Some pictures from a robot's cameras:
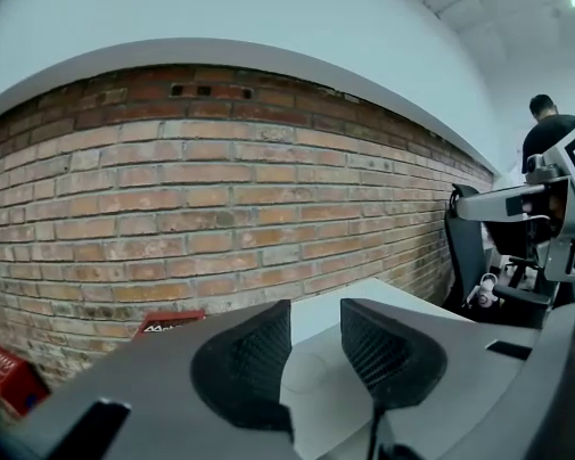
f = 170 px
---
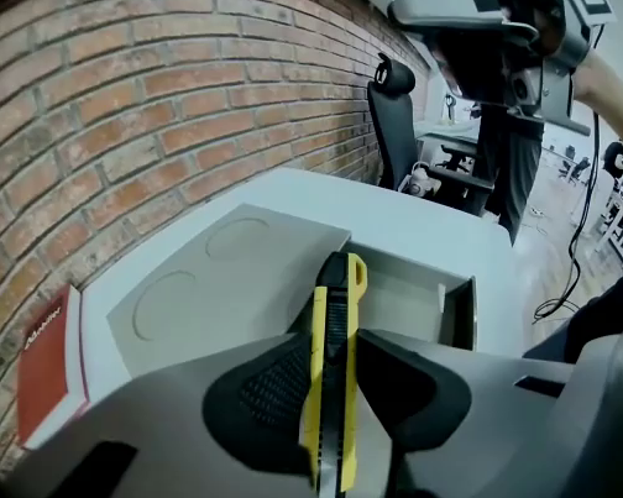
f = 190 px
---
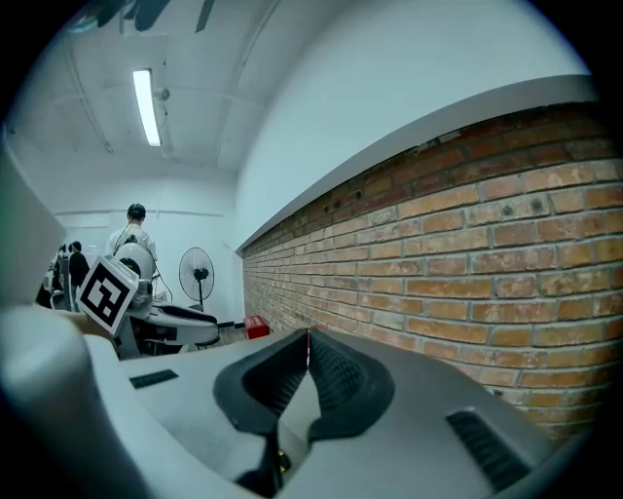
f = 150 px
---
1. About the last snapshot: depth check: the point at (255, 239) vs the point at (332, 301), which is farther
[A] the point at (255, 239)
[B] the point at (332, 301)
[A] the point at (255, 239)
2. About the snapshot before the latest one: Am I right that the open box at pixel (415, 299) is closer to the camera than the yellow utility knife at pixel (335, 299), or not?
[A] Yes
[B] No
[B] No
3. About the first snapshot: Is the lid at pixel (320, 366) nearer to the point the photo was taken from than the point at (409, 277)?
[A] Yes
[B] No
[A] Yes
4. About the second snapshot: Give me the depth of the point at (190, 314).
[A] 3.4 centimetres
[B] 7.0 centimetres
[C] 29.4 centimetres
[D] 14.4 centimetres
[D] 14.4 centimetres
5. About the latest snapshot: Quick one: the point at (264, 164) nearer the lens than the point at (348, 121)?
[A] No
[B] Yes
[A] No
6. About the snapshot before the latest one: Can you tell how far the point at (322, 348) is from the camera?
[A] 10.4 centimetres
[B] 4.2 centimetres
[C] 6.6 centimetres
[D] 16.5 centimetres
[A] 10.4 centimetres
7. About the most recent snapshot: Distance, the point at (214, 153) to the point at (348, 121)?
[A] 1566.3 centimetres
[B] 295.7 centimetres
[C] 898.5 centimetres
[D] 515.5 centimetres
[B] 295.7 centimetres
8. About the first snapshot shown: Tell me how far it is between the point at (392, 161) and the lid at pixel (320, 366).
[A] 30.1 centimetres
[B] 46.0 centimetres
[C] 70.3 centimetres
[C] 70.3 centimetres
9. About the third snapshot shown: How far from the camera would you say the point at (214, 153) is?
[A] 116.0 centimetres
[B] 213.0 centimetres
[B] 213.0 centimetres
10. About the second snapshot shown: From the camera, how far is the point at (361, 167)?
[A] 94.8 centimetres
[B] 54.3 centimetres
[A] 94.8 centimetres
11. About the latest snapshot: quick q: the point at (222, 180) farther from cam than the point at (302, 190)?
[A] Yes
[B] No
[A] Yes
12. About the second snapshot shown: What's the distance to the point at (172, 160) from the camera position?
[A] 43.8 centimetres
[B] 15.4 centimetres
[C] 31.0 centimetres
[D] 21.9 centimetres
[C] 31.0 centimetres
